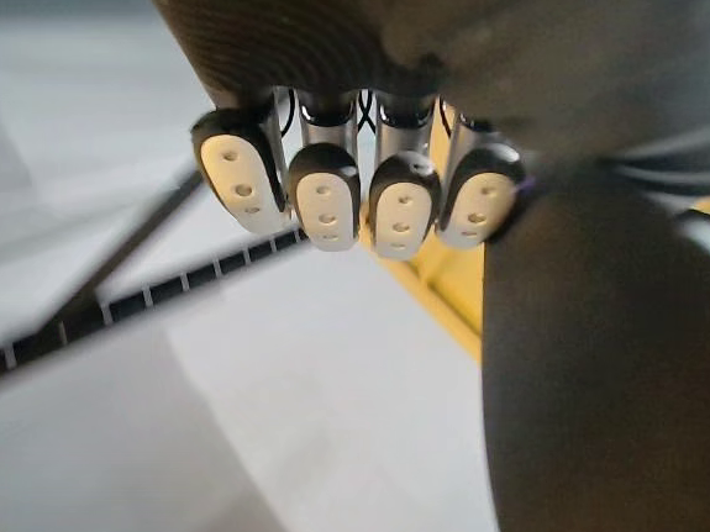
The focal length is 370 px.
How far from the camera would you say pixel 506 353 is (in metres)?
0.072

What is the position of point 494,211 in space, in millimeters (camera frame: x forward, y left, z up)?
(88, -33, 13)

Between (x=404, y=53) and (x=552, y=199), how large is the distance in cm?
4.1

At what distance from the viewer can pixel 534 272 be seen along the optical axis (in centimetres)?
7.2

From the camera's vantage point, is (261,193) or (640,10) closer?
(640,10)

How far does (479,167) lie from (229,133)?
0.175 feet

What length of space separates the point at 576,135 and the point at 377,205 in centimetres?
4.4

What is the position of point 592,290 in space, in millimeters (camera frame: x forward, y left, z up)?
(61, -40, -4)

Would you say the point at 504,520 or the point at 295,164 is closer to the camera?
the point at 504,520

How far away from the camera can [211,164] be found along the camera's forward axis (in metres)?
0.085

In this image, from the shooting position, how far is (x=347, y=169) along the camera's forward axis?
0.087 m

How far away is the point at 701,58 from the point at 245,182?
0.084 m

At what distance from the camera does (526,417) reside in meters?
0.063

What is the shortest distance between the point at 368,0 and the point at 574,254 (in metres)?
0.053

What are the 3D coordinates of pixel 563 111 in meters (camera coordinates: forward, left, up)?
(0.059, -0.033, 0.025)

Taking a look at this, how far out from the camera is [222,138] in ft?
0.255

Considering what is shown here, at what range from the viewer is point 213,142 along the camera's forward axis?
79 millimetres

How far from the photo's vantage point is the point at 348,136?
9.4cm

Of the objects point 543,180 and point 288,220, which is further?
point 288,220

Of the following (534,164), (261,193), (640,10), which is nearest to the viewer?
(640,10)

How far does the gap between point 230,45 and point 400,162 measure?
0.137ft

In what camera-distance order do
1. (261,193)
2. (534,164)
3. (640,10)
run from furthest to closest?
(261,193)
(534,164)
(640,10)

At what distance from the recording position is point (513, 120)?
0.211 ft
